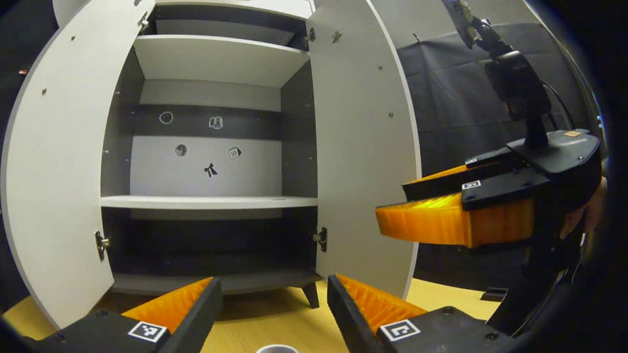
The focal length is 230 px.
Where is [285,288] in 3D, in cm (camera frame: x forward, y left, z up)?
(61.2, 7.4, -39.9)

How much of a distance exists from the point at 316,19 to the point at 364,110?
388mm

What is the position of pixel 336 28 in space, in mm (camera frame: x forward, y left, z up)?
(410, -71, 386)

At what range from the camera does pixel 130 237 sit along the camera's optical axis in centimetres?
43.5

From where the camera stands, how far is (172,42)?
14.66 inches

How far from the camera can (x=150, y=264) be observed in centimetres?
40.4

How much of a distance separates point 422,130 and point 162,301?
1222mm

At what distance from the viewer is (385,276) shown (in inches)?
12.29

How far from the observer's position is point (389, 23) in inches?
43.79

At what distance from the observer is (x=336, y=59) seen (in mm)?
426

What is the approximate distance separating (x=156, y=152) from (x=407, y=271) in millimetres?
708

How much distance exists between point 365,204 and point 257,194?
43.9 cm

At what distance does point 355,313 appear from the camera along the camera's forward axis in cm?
9.3

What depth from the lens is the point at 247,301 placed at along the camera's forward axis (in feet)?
1.676

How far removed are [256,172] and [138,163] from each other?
0.391 m

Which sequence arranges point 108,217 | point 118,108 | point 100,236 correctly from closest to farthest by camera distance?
point 100,236 → point 108,217 → point 118,108

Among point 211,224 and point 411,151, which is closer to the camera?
point 411,151

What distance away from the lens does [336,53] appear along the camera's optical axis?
42.2 cm

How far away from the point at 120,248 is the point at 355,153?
1.903 feet

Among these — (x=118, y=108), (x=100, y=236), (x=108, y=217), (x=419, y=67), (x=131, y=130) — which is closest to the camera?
(x=100, y=236)

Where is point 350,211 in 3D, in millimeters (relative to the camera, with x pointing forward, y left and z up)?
(401, -68, -73)

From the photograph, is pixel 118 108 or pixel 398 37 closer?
pixel 118 108

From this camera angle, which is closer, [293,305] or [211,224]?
[293,305]
